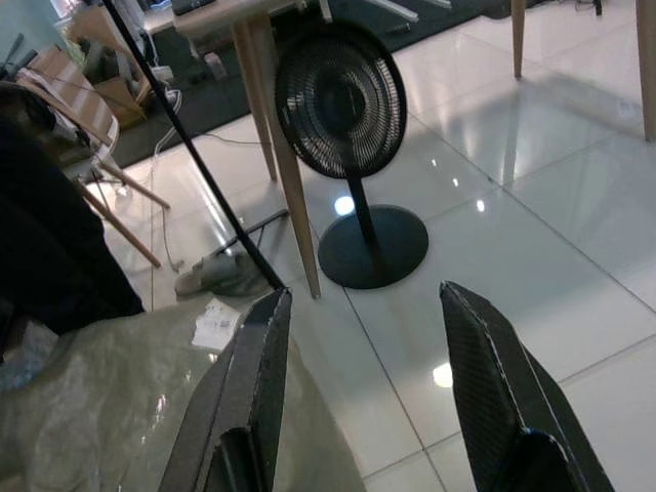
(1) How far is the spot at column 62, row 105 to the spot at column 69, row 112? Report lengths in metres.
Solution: 0.022 m
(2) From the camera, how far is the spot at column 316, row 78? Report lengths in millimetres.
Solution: 832 mm
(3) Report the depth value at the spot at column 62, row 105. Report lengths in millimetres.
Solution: 1082 mm
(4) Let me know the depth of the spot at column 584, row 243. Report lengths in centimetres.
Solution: 100.3 cm
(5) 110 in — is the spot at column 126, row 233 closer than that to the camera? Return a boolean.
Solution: true
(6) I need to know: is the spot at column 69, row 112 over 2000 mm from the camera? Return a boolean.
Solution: false
